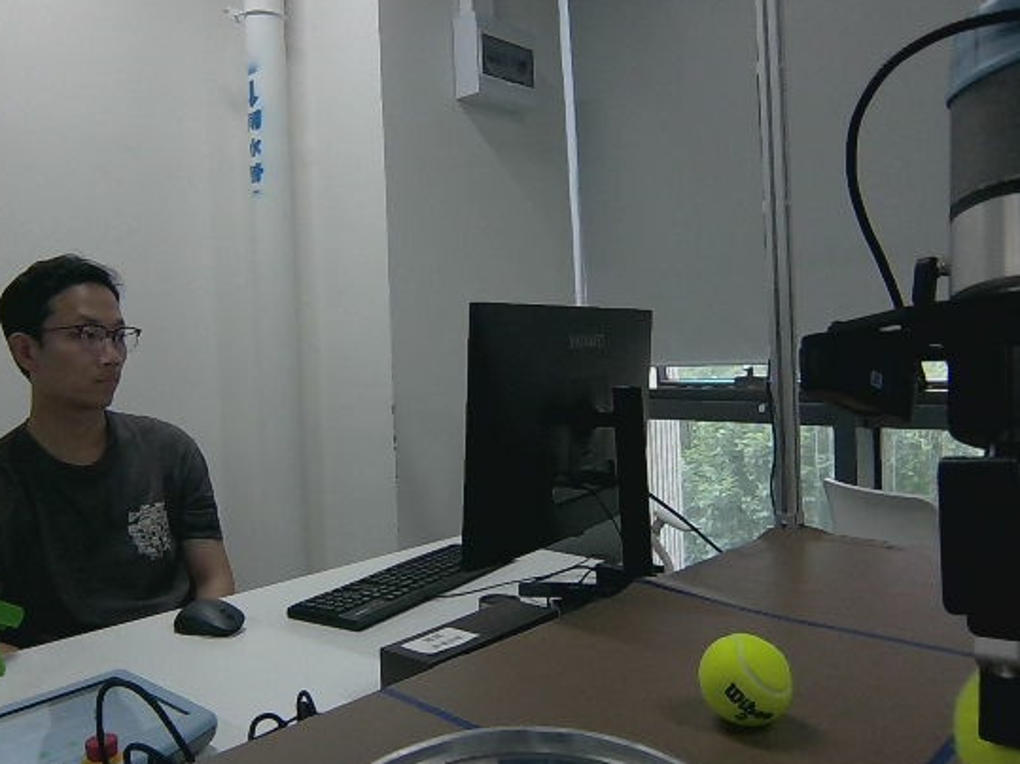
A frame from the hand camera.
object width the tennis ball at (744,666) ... 67 millimetres
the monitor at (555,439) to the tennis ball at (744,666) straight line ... 533 millimetres
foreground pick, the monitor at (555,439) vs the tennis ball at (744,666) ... the tennis ball
